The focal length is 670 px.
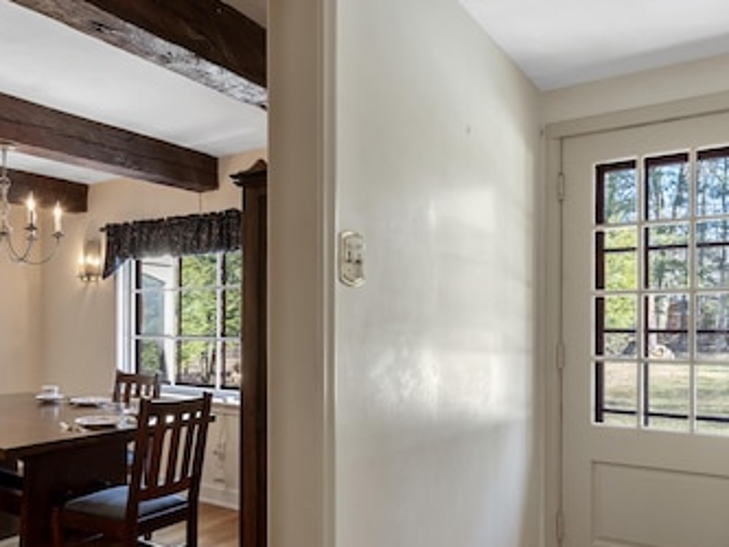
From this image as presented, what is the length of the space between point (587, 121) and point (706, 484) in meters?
1.64

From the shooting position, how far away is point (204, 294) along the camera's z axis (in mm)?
4827

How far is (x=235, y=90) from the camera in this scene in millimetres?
2759

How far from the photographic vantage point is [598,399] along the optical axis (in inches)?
126

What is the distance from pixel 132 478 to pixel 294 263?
1.39 metres

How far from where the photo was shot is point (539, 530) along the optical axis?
10.5 ft

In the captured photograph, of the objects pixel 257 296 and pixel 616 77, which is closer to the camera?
pixel 257 296

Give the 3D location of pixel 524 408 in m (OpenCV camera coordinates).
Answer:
(0.69, 0.61, 3.06)

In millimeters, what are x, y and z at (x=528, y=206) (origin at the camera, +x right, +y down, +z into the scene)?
(725, -292, 3207)

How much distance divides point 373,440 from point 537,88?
6.96 feet

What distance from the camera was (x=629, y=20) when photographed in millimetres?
2658

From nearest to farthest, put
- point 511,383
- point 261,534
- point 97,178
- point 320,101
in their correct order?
point 320,101, point 261,534, point 511,383, point 97,178

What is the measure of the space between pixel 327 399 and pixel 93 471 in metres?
1.96

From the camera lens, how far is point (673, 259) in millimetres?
3078

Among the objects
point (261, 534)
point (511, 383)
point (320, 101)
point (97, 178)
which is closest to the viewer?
point (320, 101)

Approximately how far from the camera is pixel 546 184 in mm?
3329

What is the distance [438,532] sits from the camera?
86.8 inches

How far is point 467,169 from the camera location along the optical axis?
251 cm

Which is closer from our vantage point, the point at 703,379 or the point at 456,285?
the point at 456,285

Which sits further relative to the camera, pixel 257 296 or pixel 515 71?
pixel 515 71

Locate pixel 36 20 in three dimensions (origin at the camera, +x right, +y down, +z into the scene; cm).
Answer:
(-126, -97, 252)

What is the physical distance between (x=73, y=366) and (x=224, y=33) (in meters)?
3.72

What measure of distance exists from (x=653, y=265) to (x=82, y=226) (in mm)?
4198
